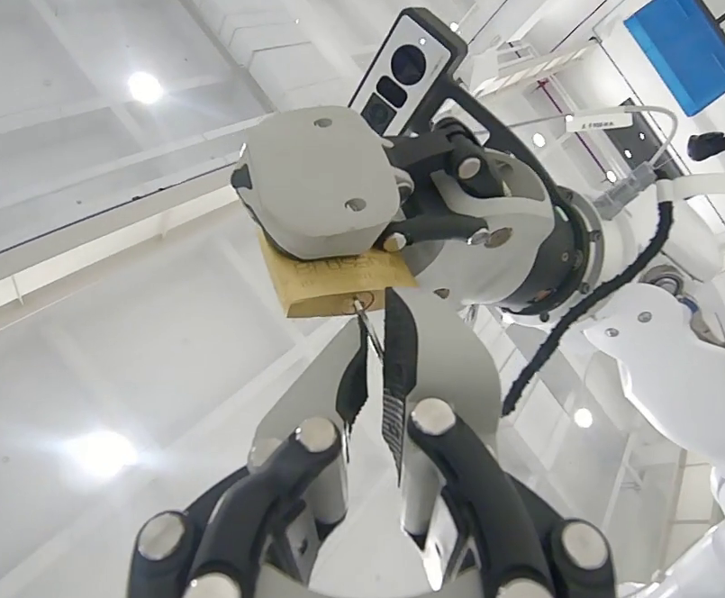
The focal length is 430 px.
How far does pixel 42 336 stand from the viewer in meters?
3.066

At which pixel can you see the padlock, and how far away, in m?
(334,285), 0.133 m

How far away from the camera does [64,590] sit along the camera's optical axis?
2.532m

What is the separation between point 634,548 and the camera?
4.088 m

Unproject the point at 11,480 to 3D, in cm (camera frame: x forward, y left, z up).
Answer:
(268.2, 236.1, -121.4)

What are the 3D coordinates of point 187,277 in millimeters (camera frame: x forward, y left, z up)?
(3712, 1497, 212)

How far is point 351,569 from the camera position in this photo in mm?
3429

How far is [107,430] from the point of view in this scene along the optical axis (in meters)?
3.084

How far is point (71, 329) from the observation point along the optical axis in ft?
10.430

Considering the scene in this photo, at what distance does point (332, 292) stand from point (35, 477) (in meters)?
3.659

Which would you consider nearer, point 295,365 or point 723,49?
point 723,49

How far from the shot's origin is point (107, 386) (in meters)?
3.180

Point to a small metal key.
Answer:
(371, 334)

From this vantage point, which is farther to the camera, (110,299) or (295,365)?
(295,365)

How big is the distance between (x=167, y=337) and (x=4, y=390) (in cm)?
117.6

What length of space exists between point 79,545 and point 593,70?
8.022 meters

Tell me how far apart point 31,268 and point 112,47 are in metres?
2.655

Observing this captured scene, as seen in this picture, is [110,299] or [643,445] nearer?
[110,299]

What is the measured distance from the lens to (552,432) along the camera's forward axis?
4.456 m
